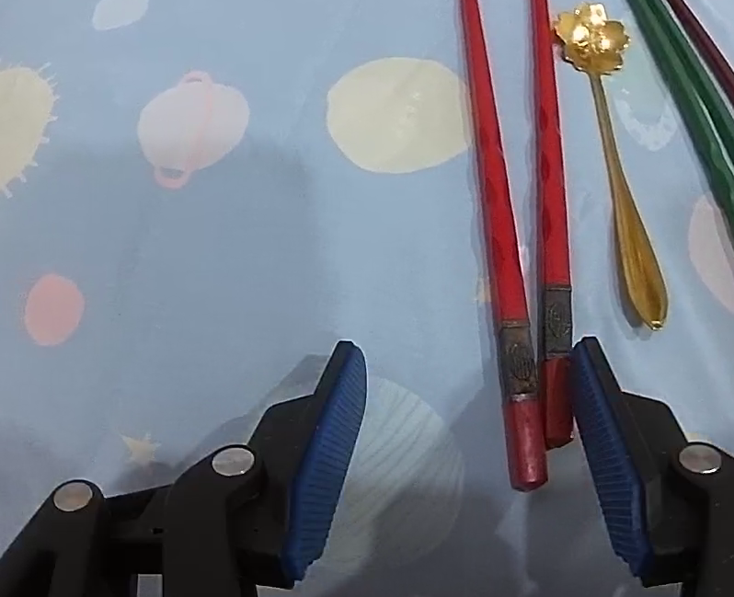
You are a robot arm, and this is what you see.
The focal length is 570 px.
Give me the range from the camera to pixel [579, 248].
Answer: Around 0.146 meters.
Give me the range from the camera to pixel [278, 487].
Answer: Around 0.083 meters.
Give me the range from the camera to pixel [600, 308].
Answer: Around 0.138 meters.
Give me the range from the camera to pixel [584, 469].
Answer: Around 0.123 meters.
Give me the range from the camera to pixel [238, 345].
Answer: Around 0.135 meters.
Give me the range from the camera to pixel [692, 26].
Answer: Around 0.181 meters.
